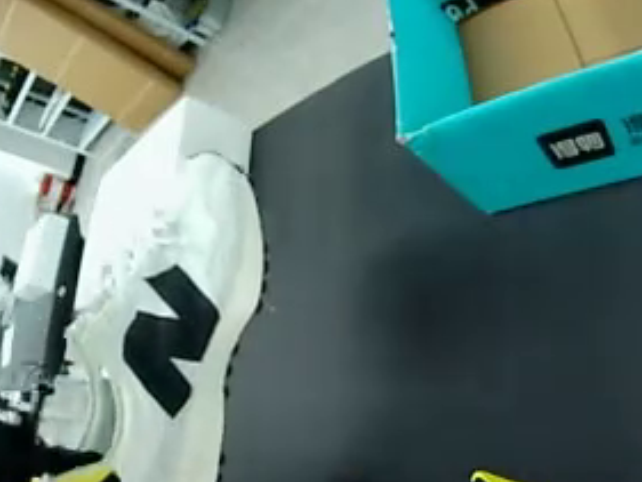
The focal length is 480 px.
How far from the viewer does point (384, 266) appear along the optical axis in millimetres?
548

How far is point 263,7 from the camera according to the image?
9.602 ft

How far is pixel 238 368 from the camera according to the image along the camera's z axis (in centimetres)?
67.5

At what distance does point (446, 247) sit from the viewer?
49.7 cm

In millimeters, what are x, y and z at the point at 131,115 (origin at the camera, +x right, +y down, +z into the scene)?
(-1555, -1090, 3741)

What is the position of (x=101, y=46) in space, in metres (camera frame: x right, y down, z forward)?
(-1.544, -1.459, 3.056)

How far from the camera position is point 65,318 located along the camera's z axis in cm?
164.0

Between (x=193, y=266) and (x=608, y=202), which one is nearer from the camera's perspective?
(x=193, y=266)

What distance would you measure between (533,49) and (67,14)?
342.7cm

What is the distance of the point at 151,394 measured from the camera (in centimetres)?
30.2

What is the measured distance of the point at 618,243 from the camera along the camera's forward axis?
368 mm

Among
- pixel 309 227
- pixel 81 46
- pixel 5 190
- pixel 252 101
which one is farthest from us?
pixel 5 190

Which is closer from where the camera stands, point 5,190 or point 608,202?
point 608,202

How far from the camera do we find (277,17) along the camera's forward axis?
2.730 m

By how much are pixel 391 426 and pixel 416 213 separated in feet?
0.769

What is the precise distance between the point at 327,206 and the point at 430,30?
0.269 meters

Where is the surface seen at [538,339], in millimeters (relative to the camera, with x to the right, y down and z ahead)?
(195, 82, 395)

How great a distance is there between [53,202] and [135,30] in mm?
2292

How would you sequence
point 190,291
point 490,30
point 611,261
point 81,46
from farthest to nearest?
point 81,46
point 490,30
point 611,261
point 190,291

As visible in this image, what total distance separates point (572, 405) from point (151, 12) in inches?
145.54

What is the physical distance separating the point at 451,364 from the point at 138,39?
11.593 ft

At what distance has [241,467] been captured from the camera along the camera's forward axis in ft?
1.983

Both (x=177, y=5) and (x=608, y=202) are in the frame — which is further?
(x=177, y=5)
